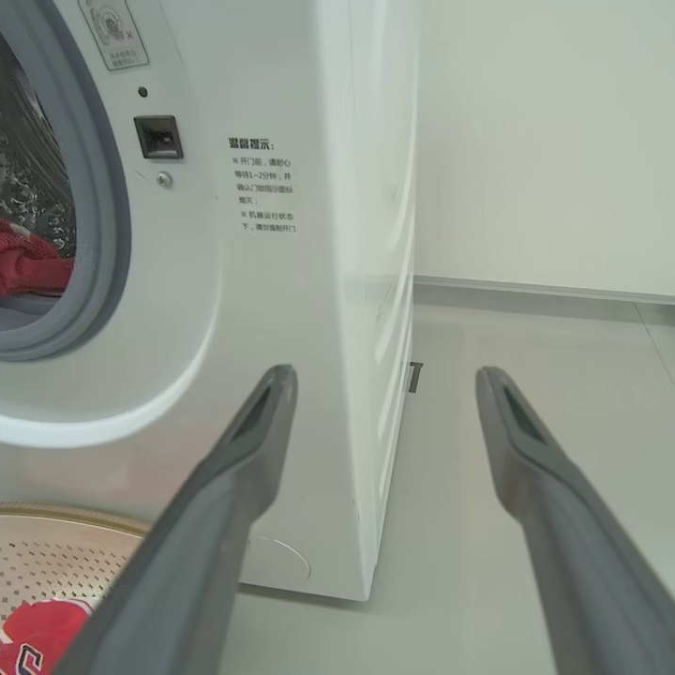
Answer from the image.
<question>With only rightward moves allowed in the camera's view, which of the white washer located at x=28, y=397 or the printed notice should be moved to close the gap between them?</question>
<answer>the white washer</answer>
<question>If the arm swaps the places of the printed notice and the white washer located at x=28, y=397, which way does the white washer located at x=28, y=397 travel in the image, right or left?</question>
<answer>right</answer>
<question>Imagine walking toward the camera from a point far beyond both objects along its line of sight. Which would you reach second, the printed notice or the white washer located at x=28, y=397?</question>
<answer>the printed notice</answer>
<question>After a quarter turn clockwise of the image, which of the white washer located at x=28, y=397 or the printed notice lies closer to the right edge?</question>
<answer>the printed notice</answer>
